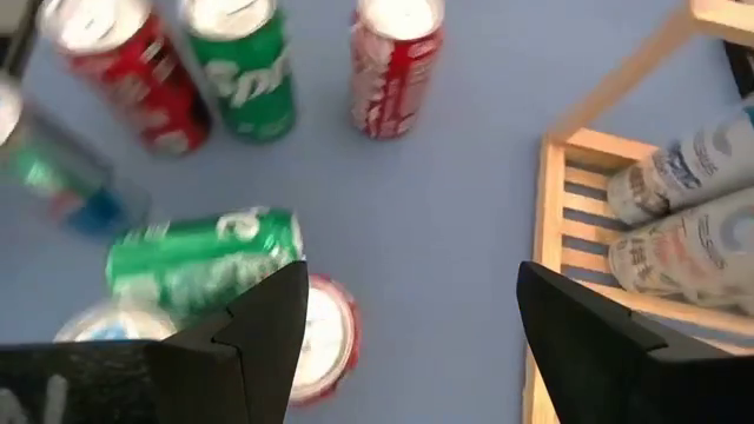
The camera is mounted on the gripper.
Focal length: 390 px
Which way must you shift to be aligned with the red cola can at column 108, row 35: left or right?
Should be left.
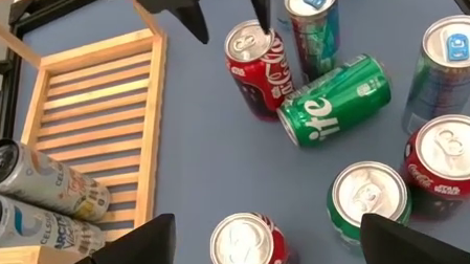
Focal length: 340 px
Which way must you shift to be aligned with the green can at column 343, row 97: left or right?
Should be right.
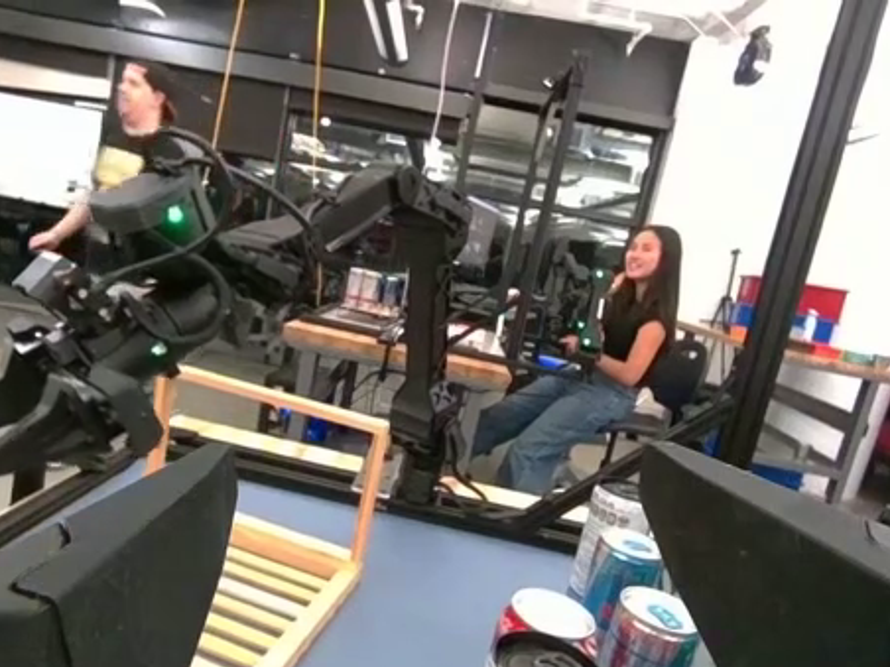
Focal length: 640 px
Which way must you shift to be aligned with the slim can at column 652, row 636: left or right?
Should be right.
